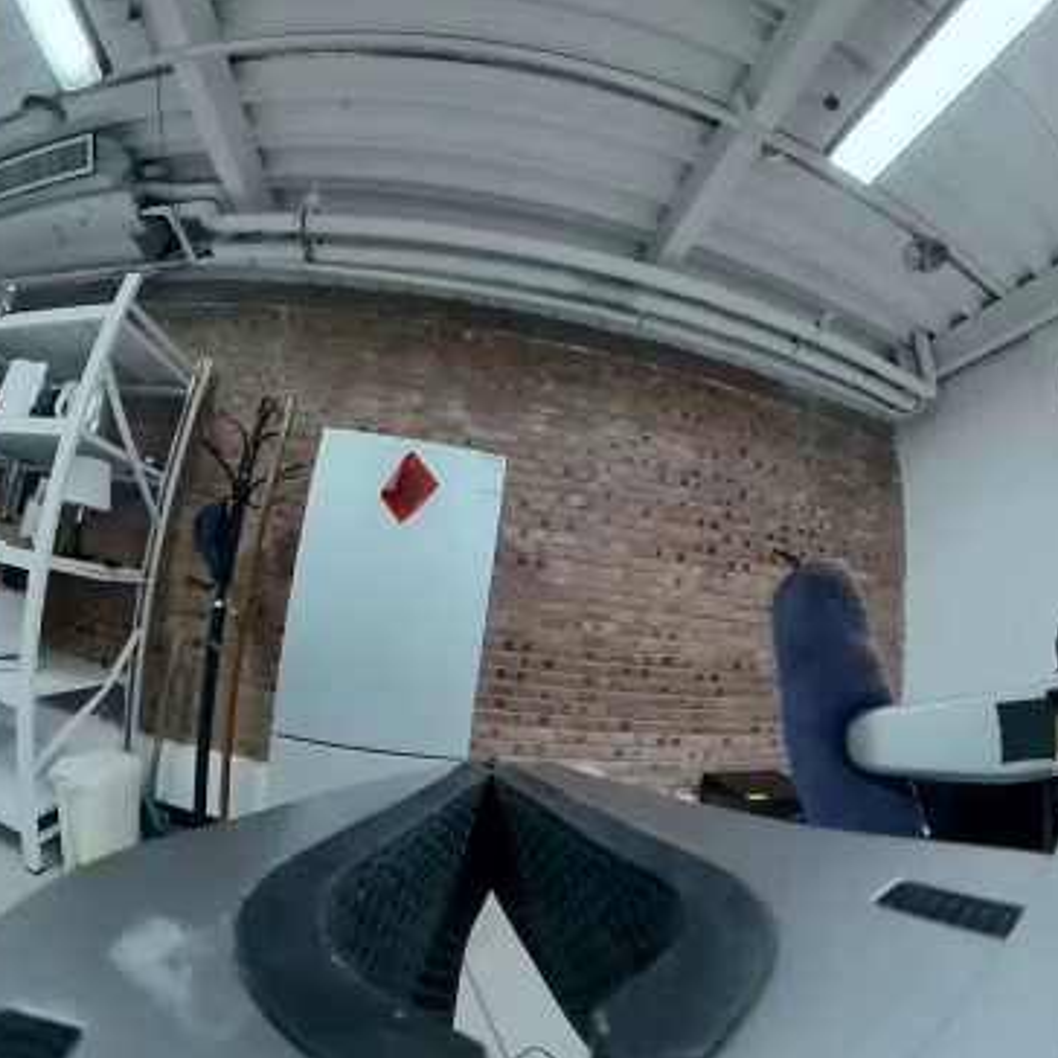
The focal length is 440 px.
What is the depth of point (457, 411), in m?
1.862
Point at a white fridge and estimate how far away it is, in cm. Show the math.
Location: (385, 594)
Edges: (289, 614), (485, 642)
Apparent size = √((485 - 289)² + (642 - 614)²) = 198 px
Real size ≈ 51.9 cm
Distance from the camera = focal length × real size / apparent size = 440 × 51.9 / 198 = 115.3 cm
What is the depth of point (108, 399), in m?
1.301
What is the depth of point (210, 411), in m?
1.750
